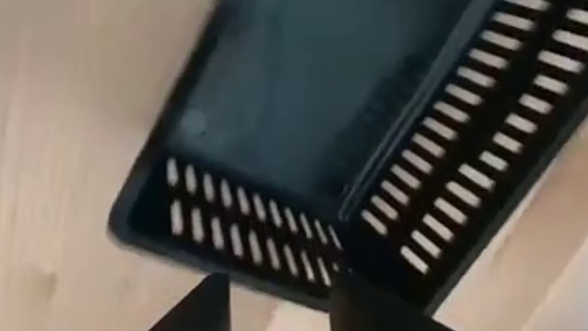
> What's the depth of the spot at 490,165 in this frame? In cm, please.
Estimated at 17.5 cm.
> What is the distance between the spot at 55,76 and the spot at 490,165, measured point to point? In cm, please.
13.8 cm or so.
> What's the z-distance of the spot at 55,76 from the camera? In cm, please.
Depth: 16.1 cm.
> So how far away from us is the spot at 447,51 in this picture? In cm, please.
Its depth is about 20.4 cm.
> need distance the spot at 353,102 to the spot at 541,63
In cm, please.
It comes to 6.0 cm.
> The spot at 541,63 is how far from the camera? In cm, please.
Depth: 17.6 cm.
> Give the 3D distance separating the spot at 447,51 and the spot at 270,149. In cm, please.
Looks like 7.2 cm.
